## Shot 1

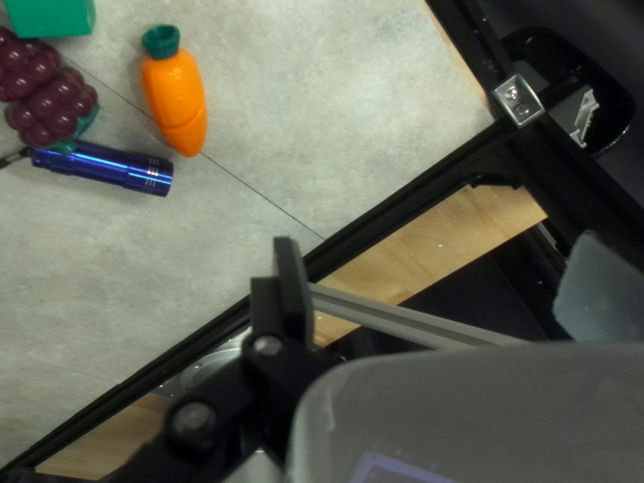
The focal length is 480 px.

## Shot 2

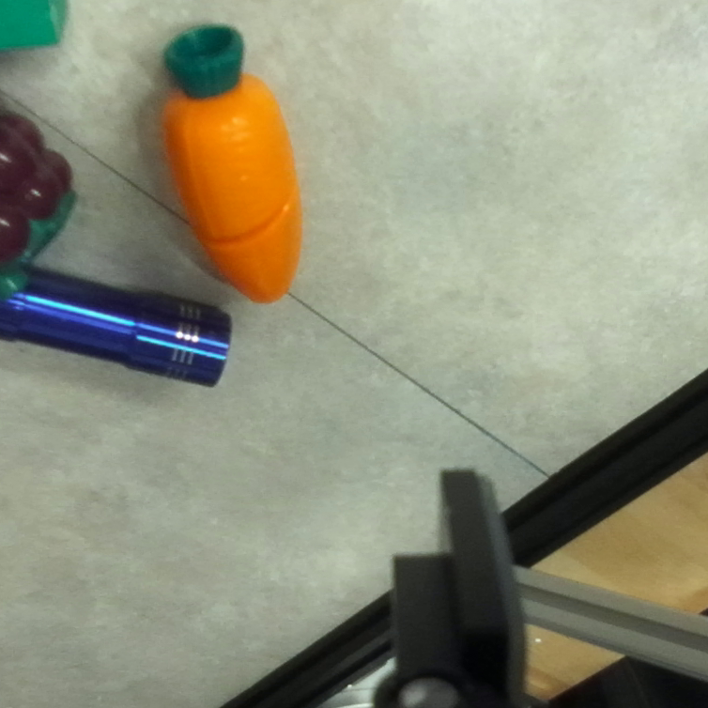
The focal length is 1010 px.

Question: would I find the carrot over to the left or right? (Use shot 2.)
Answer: Left

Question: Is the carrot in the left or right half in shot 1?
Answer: Left

